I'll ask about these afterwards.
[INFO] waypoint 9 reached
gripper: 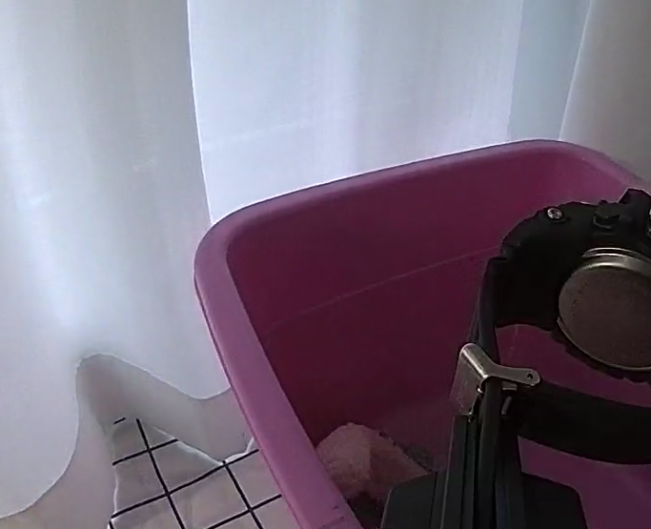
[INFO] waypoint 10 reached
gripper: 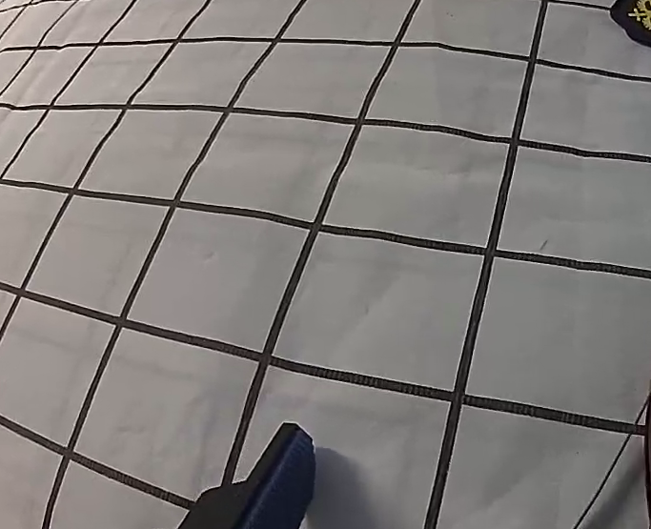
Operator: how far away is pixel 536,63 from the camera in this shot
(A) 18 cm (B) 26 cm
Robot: A
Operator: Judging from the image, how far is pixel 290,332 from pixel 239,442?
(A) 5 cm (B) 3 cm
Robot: B
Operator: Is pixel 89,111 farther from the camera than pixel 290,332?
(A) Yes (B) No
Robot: A
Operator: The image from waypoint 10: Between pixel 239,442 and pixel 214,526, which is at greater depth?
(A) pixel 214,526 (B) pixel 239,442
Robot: B
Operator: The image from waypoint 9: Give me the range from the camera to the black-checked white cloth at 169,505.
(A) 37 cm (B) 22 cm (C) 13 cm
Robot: A
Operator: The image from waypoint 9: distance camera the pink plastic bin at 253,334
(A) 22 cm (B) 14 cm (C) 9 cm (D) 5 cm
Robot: A
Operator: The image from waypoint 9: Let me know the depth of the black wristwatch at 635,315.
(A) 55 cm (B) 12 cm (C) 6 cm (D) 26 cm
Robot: B
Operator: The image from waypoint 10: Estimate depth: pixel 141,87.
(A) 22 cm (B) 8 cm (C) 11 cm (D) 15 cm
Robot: A
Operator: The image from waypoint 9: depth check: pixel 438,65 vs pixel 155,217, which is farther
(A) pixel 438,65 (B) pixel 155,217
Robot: A
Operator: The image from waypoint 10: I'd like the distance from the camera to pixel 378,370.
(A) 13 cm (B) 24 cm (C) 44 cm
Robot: A
